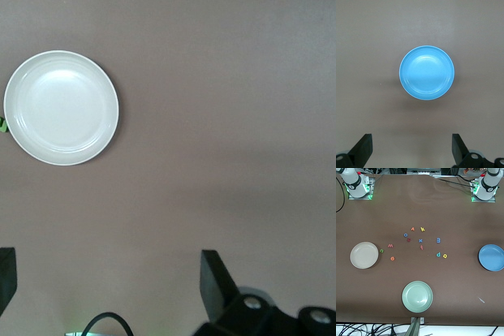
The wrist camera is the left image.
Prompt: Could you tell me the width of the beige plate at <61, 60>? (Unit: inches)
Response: Somewhere near 7.9 in.

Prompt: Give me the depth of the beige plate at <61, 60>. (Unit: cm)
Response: 53.6 cm from the camera.

